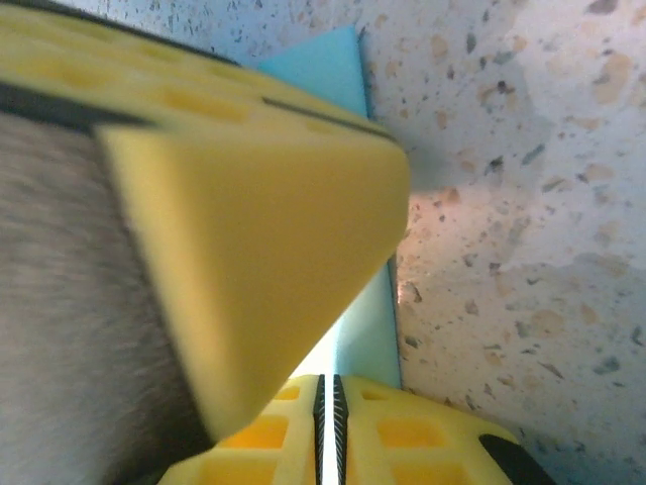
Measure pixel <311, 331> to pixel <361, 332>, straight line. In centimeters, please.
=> 3.7 centimeters.
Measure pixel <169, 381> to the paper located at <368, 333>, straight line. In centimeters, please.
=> 5.0 centimeters.
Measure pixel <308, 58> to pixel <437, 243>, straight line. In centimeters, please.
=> 4.2 centimeters.
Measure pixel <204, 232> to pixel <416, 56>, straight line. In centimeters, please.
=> 5.0 centimeters.
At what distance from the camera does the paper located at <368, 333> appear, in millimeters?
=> 81 millimeters.
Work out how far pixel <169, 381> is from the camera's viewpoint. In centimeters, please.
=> 3.8 centimeters.
